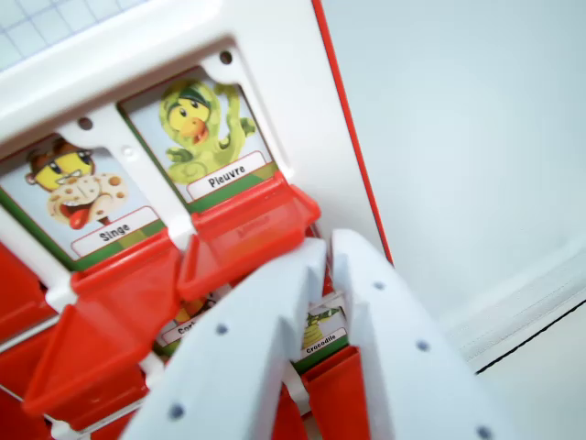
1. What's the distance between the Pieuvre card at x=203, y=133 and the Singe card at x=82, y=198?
approx. 3.2 cm
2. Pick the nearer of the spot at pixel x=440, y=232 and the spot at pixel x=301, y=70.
the spot at pixel x=301, y=70
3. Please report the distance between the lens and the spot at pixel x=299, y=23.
approx. 6.5 cm
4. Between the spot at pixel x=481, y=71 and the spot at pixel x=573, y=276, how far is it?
approx. 10.8 cm
